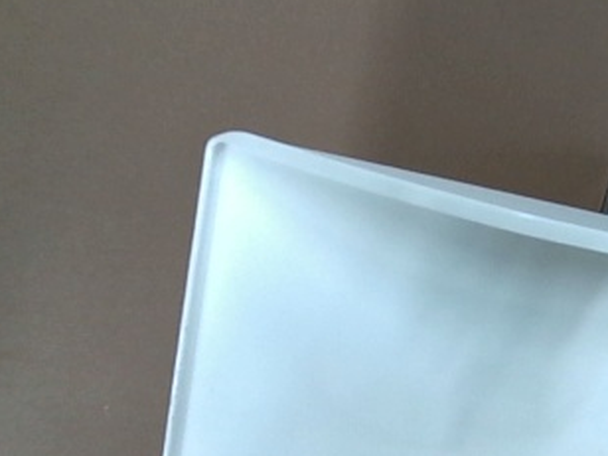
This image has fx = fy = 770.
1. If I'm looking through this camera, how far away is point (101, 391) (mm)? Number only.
403
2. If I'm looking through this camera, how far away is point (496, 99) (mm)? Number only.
367
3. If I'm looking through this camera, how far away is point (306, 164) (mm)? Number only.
199
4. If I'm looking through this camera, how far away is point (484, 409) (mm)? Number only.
250
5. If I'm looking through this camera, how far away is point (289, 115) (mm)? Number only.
373
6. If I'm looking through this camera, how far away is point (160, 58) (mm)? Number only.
369
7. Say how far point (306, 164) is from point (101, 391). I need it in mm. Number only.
250
